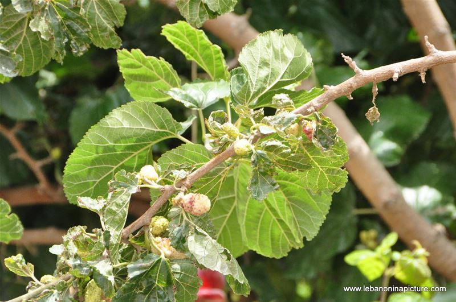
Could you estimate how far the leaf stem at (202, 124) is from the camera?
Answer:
0.596 metres
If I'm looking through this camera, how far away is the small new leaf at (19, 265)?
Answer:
0.507 metres
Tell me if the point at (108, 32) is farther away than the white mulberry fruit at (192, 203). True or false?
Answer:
True
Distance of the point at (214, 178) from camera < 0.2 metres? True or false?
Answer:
False
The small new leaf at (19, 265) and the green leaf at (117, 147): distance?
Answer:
0.105 metres
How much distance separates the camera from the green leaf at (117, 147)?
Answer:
0.569 metres
